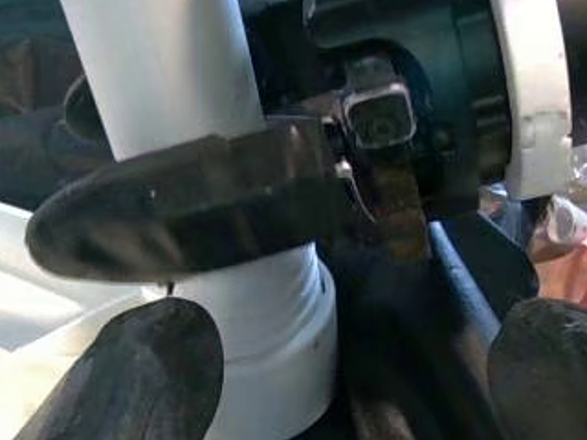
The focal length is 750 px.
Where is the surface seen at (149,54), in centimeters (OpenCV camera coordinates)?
(-2.9, -3.3, 15.0)

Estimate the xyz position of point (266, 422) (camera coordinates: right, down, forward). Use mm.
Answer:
(-7, 53, 191)

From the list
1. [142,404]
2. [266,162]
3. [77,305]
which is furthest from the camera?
[77,305]

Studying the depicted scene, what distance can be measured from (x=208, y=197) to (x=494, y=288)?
4.08 inches

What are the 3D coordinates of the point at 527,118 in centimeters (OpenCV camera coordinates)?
(4.3, -1.8, 13.7)

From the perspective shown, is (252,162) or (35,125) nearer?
(252,162)

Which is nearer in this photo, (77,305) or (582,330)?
(582,330)

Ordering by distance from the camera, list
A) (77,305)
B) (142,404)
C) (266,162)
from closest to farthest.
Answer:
(142,404), (266,162), (77,305)

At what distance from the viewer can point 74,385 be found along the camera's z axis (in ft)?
0.24

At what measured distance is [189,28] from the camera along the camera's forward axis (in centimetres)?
14.9

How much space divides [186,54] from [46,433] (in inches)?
3.89

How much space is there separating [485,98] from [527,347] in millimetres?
61

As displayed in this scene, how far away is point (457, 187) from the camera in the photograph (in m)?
0.15

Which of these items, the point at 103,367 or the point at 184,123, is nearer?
the point at 103,367

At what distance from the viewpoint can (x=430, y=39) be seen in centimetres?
13.8

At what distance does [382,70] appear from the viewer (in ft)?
0.45

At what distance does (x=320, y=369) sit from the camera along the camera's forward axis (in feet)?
0.64

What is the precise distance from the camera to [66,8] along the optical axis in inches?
6.07

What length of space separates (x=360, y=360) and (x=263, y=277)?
50 mm

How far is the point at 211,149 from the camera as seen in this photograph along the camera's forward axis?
5.40 inches

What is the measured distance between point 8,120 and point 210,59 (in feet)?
0.70

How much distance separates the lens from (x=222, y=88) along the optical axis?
15.6cm
